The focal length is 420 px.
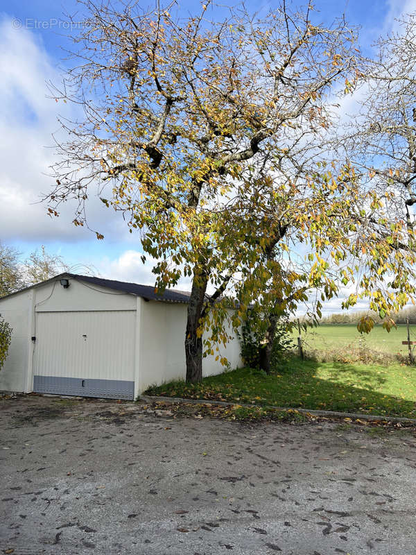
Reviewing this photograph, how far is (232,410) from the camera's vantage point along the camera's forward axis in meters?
8.46

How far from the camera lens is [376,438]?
21.6 ft

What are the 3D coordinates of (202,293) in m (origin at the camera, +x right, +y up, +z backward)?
(-0.15, -0.41, -10.87)

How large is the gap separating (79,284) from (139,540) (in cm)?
863

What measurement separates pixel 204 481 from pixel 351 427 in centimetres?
362

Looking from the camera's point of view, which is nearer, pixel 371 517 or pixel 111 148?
pixel 371 517

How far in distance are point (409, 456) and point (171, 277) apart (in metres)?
5.30

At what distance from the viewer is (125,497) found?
168 inches

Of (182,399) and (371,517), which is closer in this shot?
(371,517)

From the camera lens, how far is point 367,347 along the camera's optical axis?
18.5 metres

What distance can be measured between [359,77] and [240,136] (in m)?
2.90

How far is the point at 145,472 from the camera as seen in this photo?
5016 millimetres

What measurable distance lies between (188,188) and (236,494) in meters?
6.82

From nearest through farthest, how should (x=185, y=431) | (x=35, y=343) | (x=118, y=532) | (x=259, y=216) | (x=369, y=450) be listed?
(x=118, y=532)
(x=369, y=450)
(x=185, y=431)
(x=259, y=216)
(x=35, y=343)

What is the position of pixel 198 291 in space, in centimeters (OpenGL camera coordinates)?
(-25, -36, -1097)

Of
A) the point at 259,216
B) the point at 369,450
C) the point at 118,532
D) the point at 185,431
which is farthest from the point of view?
the point at 259,216

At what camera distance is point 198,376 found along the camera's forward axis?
438 inches

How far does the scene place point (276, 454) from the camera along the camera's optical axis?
225 inches

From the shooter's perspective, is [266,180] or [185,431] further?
[266,180]

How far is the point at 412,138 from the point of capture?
8.00m

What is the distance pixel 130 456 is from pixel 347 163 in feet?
22.6

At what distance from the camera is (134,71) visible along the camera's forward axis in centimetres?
912

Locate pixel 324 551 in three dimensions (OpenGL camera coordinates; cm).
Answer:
(90, -211, -321)
